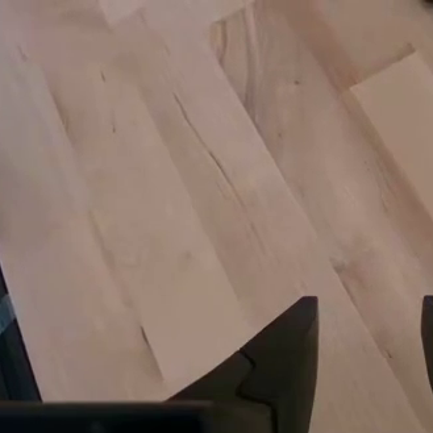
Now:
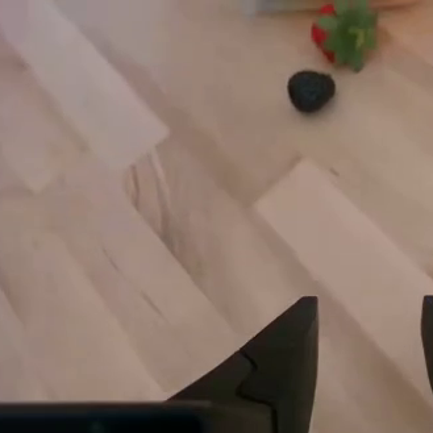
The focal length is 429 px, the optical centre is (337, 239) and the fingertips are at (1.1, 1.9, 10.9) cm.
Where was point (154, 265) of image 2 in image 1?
[230, 128]
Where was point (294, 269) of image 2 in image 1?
[383, 164]
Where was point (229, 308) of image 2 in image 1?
[304, 189]
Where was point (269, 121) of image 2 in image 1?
[386, 6]
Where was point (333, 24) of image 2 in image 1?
out of view
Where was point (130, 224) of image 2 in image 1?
[211, 81]
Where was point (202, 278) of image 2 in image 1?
[279, 149]
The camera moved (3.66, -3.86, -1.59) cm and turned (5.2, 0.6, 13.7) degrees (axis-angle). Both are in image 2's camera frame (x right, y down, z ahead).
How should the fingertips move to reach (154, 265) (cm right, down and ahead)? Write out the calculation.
In image 1: (230, 128)
Lens distortion: small
Corrected for the turn = (230, 128) rotated by (-5.2, -0.6, -13.7) degrees = (209, 196)
Parallax in y = 196 − 265 = -69 px
Pixels from centre = 196 − 239 = -43 px
Depth = (focal length × move down − pixels from centre × move ahead) / parallax = (429 × (-3.86) − (-43) × (-1.59)) / (-69) = (-1655.94 − 68.37) / (-69) = -1724.31 / (-69) = 25.0 cm
Right of the camera = (x − centre x) × depth / focal length = (154 − 337) × 25.0 / 429 = -10.7 cm
Down from the camera = (y − centre y) × depth / focal length = (265 − 239) × 25.0 / 429 = 1.5 cm
Offset = (right, down, depth) − fingertips = (-10.7, 1.5, 25.0) − (1.1, 1.9, 10.9) = (-11.8, -0.4, 14.1) cm
Is that point where the fingertips would close? no
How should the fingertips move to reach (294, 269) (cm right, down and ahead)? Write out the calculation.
In image 1: (383, 164)
Lens distortion: small
Corrected for the turn = (383, 164) rotated by (-5.2, -0.6, -13.7) degrees = (364, 195)
Parallax in y = 195 − 269 = -74 px
Pixels from centre = 195 − 239 = -44 px
Depth = (focal length × move down − pixels from centre × move ahead) / parallax = (429 × (-3.86) − (-44) × (-1.59)) / (-74) = (-1655.94 − 69.96) / (-74) = -1725.9 / (-74) = 23.3 cm
Right of the camera = (x − centre x) × depth / focal length = (294 − 337) × 23.3 / 429 = -2.3 cm
Down from the camera = (y − centre y) × depth / focal length = (269 − 239) × 23.3 / 429 = 1.6 cm
Offset = (right, down, depth) − fingertips = (-2.3, 1.6, 23.3) − (1.1, 1.9, 10.9) = (-3.4, -0.3, 12.4) cm
Is that point where the fingertips would close? no
